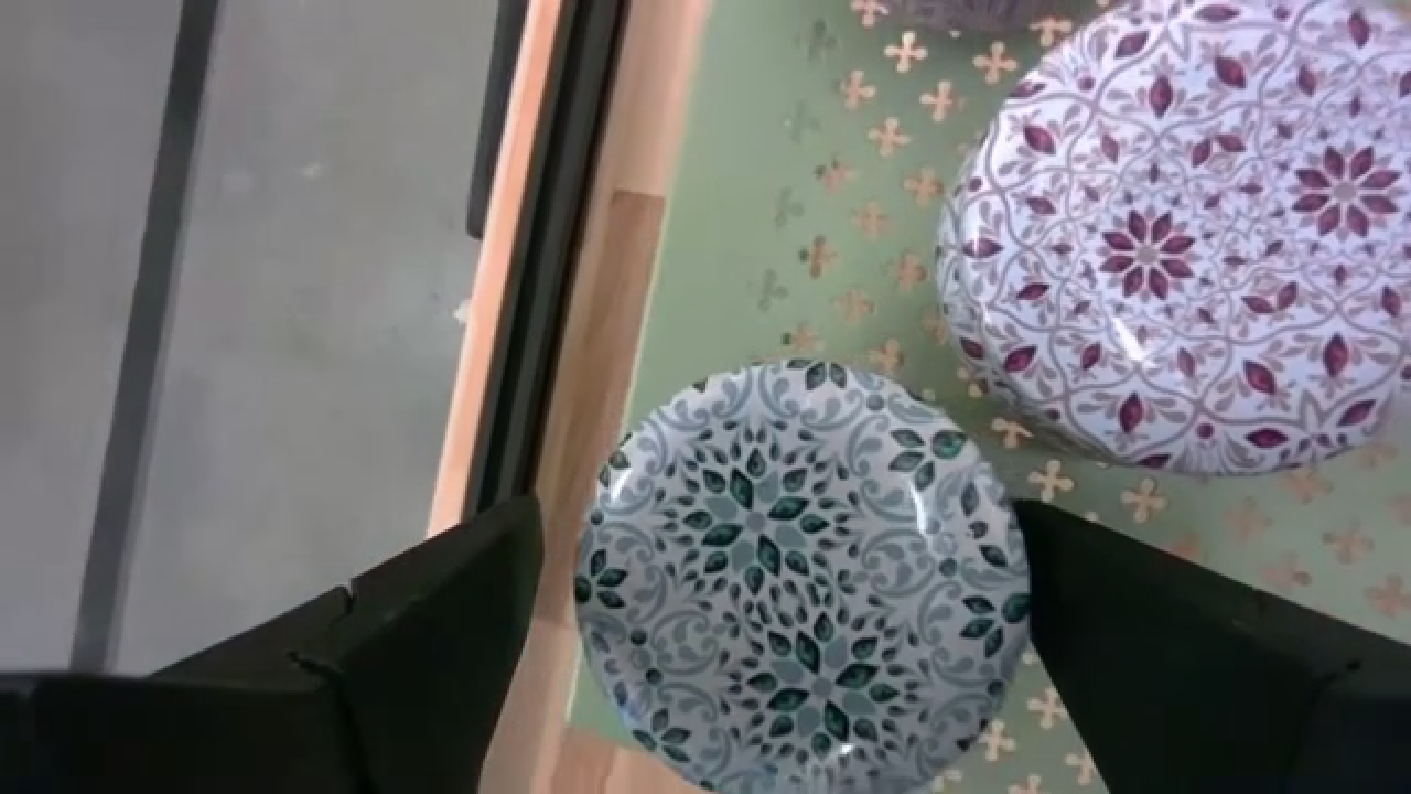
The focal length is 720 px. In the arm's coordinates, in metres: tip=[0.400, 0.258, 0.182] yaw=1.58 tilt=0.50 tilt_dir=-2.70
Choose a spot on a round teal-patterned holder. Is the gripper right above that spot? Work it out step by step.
Round teal-patterned holder: at (805, 578)
Where the gripper would land: (778, 529)
Error right in the image ≈ 0.006 m
Error up in the image ≈ -0.004 m
Image right, in the arm's axes = (cos(yaw), sin(yaw)) = (cos(1.58), sin(1.58)) = (-0.009, 1.000)
Image up, in the arm's axes = (-sin(yaw), cos(yaw)) = (-1.000, -0.009)
Move = error right × image right + error up × image up = 0.006 × (-0.009, 1.000) + (-0.004) × (-1.000, -0.009) = (0.004, 0.006) m
Target = tip + move = (0.400, 0.258) + (0.004, 0.006) = (0.404, 0.264) m
Length of the move = √(0.004² + 0.006²) = 0.007 m
Lined up (within 0.02 m)? 0.007 < 0.02, so yes
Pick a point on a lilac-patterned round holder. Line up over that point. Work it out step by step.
Lilac-patterned round holder: at (1189, 230)
Where the gripper would land: (778, 529)
Error right in the image ≈ 0.055 m
Error up in the image ≈ 0.039 m
Image right, in the arm's axes = (cos(yaw), sin(yaw)) = (cos(1.58), sin(1.58)) = (-0.009, 1.000)
Image up, in the arm's axes = (-sin(yaw), cos(yaw)) = (-1.000, -0.009)
Move = error right × image right + error up × image up = 0.055 × (-0.009, 1.000) + 0.039 × (-1.000, -0.009) = (-0.039, 0.055) m
Target = tip + move = (0.400, 0.258) + (-0.039, 0.055) = (0.361, 0.313) m
Length of the move = √((-0.039)² + 0.055²) = 0.067 m
Lined up before the move (within 0.02 m)? 0.067 ≥ 0.02, so no
